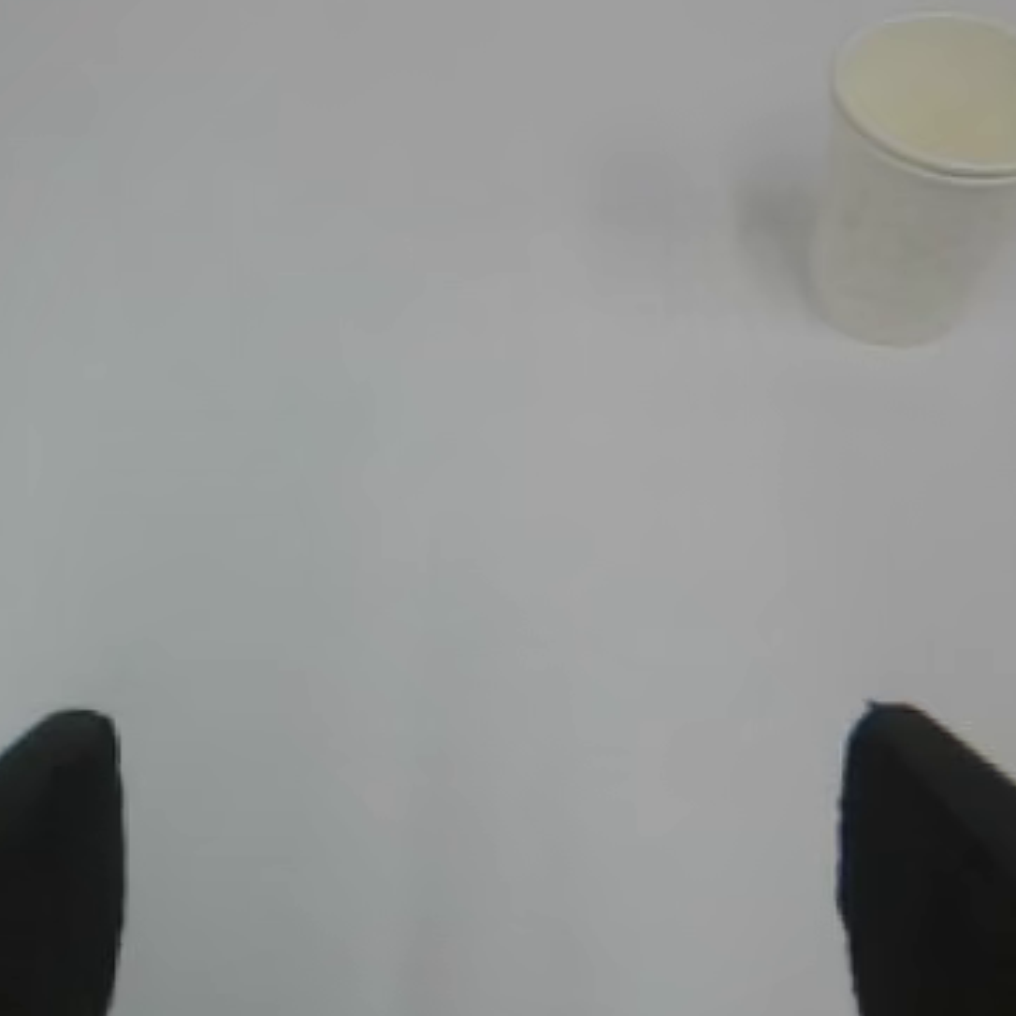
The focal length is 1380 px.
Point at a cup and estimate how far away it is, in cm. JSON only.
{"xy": [952, 108], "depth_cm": 44.1}
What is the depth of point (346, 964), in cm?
33.9
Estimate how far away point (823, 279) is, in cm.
46.1
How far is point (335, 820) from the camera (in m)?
0.36
